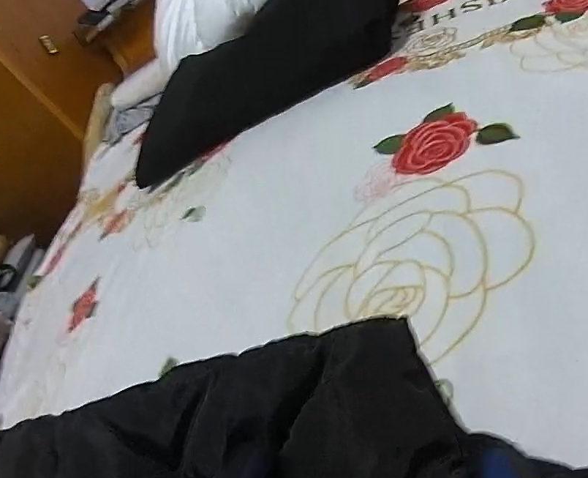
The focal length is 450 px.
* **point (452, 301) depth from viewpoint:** 26.9 cm.
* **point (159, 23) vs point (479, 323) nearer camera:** Point (479, 323).
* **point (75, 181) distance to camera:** 146.7 cm.
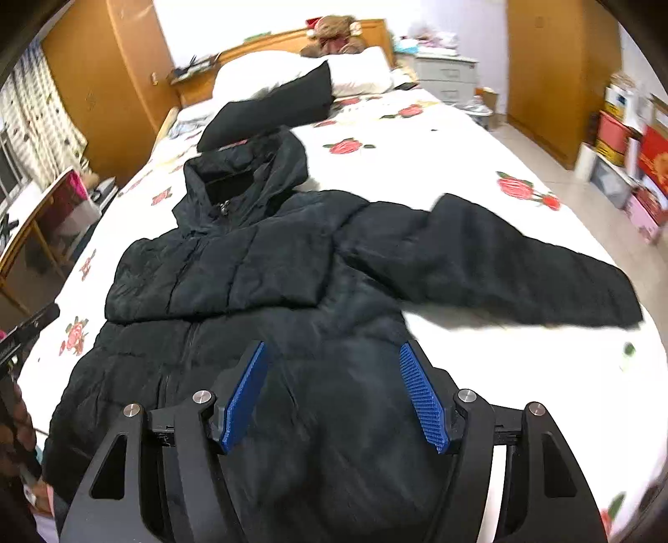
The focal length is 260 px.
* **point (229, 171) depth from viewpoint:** 49.3 cm.
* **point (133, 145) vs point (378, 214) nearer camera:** Point (378, 214).
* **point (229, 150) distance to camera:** 49.1 cm.
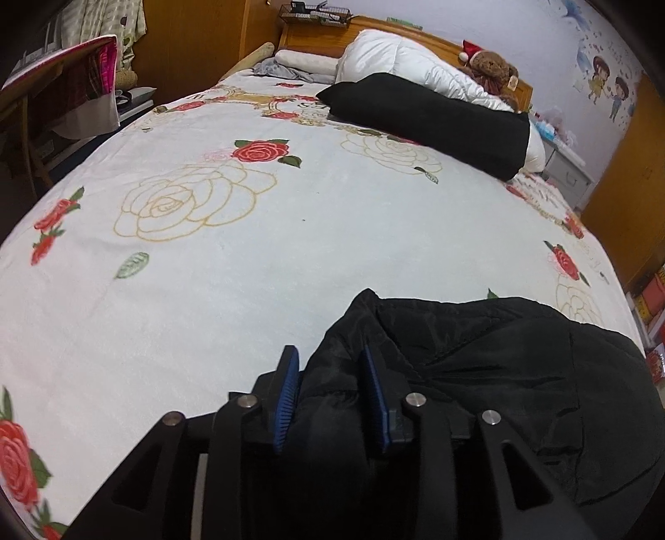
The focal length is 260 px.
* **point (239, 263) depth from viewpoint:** 19.5 cm.
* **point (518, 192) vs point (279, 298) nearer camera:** Point (279, 298).
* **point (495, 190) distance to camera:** 43.2 cm.
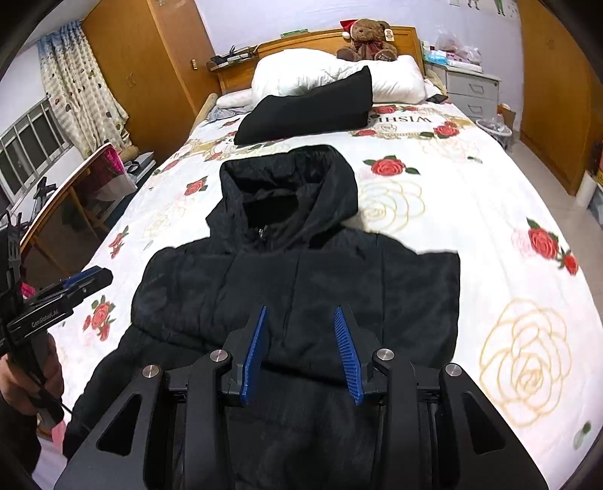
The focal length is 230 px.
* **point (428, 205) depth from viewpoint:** 39.3 cm.
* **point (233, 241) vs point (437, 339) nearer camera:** Point (437, 339).
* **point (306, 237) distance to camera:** 33.4 cm.
